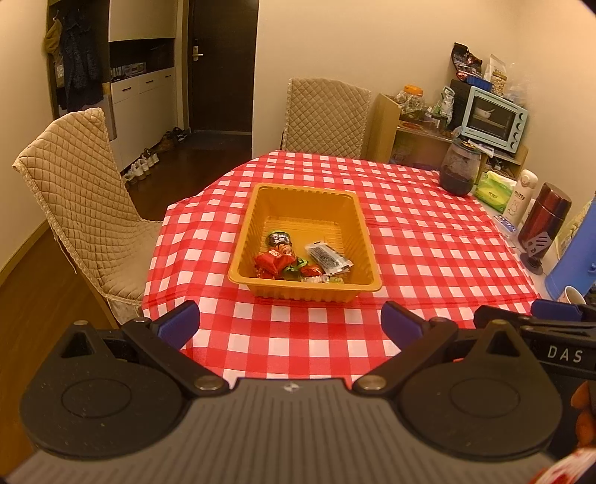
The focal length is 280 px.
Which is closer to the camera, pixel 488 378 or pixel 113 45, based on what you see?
pixel 488 378

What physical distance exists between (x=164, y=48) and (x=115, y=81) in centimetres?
97.8

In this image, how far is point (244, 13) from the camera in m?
2.33

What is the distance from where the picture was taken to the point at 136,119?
2.15 metres

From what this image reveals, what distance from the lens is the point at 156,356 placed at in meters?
0.07

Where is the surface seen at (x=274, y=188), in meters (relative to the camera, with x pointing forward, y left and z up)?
(0.568, 0.032, 0.096)

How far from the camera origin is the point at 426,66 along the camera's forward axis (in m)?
1.29

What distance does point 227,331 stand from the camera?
37.0 cm

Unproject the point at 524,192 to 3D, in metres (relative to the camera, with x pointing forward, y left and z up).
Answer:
(0.598, -0.697, 0.126)

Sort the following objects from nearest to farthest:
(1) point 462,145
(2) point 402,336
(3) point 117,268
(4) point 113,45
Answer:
(2) point 402,336, (1) point 462,145, (3) point 117,268, (4) point 113,45

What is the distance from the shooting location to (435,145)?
1557mm

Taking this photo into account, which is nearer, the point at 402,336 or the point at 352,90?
the point at 402,336

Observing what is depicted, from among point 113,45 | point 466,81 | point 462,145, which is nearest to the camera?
point 462,145

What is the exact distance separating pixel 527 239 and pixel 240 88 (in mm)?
3121

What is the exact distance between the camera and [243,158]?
2.63 m

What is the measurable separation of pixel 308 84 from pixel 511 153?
128.6 centimetres

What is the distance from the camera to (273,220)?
23.05 inches

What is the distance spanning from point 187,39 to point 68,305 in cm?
299.5

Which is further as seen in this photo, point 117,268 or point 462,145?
point 117,268

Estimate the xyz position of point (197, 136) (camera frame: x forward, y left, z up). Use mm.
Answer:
(3099, 1127, 1198)

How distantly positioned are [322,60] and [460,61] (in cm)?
87.6

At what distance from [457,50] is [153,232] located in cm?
194.2

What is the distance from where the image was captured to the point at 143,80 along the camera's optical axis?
2.07 m
